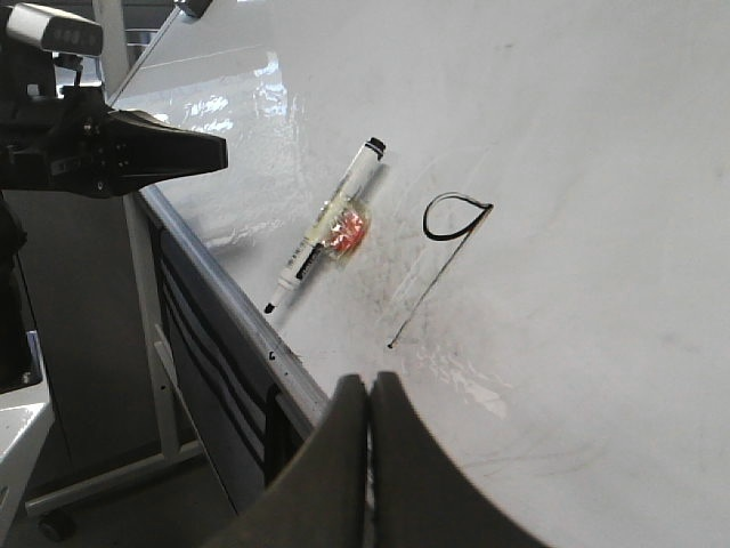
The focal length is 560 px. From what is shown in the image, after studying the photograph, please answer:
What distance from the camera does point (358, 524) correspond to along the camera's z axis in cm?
6.5

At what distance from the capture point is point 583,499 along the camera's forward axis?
22.5 cm

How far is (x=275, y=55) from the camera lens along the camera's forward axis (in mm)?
579

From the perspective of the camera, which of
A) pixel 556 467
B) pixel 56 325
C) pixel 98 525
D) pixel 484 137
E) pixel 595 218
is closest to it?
pixel 556 467

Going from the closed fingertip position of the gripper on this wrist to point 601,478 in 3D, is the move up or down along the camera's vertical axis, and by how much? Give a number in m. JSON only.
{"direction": "down", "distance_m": 0.054}

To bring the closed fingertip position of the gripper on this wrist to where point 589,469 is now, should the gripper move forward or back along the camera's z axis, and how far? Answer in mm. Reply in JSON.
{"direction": "forward", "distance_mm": 111}

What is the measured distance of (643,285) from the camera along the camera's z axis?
9.67 inches

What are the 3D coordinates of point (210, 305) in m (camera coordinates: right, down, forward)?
(-0.143, 0.039, 0.502)

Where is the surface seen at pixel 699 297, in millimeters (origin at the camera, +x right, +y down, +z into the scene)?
(135, 14, 230)

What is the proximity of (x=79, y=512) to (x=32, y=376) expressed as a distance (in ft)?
3.32

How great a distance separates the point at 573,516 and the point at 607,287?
0.10 metres

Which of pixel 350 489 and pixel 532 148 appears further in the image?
pixel 532 148

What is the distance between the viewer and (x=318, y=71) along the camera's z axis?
509mm

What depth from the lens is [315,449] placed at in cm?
8.2

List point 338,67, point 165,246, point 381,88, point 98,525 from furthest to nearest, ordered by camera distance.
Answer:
point 98,525 → point 165,246 → point 338,67 → point 381,88

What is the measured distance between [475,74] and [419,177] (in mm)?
79

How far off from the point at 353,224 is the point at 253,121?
22.9 cm

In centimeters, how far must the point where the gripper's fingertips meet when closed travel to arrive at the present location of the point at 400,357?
19.8

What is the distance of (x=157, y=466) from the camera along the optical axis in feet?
4.08

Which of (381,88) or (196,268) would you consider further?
(196,268)

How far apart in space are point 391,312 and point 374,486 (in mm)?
240

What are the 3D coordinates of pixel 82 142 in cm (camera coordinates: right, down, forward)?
(-18.3, -7.6, 35.9)

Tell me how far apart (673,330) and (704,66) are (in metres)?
0.13

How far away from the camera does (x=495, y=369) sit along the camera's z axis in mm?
274

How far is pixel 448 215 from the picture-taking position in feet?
1.10

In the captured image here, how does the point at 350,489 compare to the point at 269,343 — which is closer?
the point at 350,489

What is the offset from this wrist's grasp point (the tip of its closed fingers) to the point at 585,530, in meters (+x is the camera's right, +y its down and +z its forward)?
(0.084, 0.073, 0.103)
